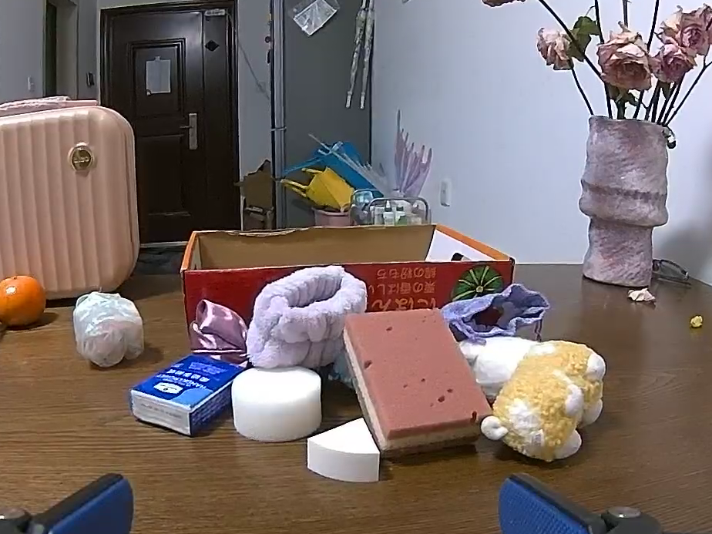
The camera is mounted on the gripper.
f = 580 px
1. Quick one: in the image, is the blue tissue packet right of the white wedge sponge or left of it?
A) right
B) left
B
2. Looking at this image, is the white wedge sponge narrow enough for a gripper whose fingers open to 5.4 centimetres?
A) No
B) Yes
B
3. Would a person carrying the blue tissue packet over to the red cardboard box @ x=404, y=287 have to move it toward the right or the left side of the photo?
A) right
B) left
A
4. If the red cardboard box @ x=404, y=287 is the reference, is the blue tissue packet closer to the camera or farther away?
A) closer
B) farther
A
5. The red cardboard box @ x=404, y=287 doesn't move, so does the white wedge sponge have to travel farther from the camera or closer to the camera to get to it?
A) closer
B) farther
B
